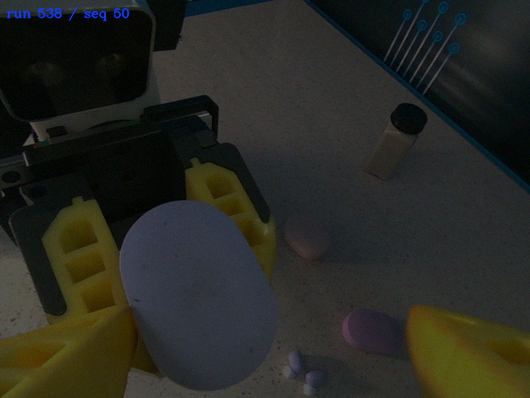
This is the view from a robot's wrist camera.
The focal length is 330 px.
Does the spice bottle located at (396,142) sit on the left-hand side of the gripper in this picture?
no
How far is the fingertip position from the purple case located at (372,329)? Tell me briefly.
I estimate 27.7 cm.
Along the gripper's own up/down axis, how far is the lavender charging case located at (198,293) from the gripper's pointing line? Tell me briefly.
A correction of 0.8 cm up.
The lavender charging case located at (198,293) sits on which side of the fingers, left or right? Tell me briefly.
Looks like left.
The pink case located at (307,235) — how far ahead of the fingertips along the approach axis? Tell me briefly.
25.6 cm along the approach axis.
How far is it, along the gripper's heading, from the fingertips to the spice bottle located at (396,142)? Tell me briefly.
About 33.6 cm along the axis.
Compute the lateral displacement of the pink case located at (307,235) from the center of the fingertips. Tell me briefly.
Should be 4.6 cm to the right.
